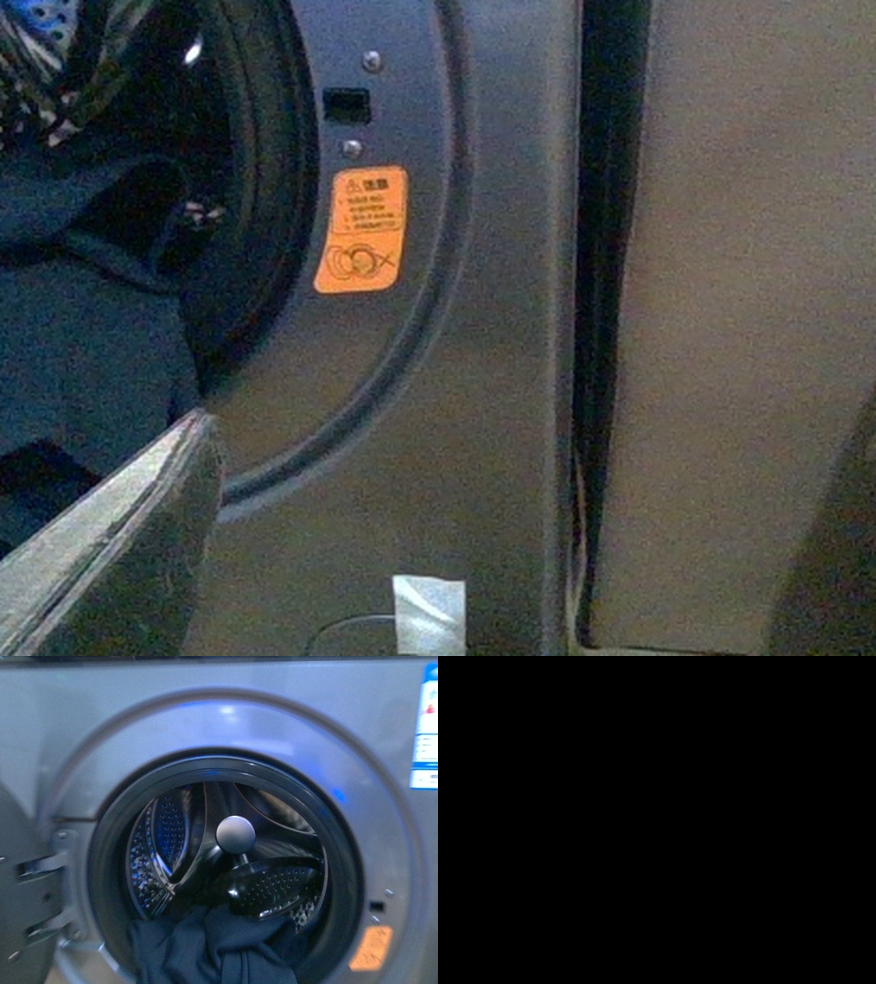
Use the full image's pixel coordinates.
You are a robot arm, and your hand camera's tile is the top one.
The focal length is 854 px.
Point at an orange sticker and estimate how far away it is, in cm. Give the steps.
Position in the image: (357, 229)
Endpoints: (327, 223), (405, 238)
Span in pixels = √((405 - 327)² + (238 - 223)²) = 79 px
True span ≈ 3.3 cm
Distance = focal length × true span / span in pixels = 854 × 3.3 / 79 = 35.7 cm
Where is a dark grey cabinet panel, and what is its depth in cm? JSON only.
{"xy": [845, 137], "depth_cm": 33.4}
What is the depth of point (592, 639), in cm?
54.1
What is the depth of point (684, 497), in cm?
44.8
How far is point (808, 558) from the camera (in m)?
0.458
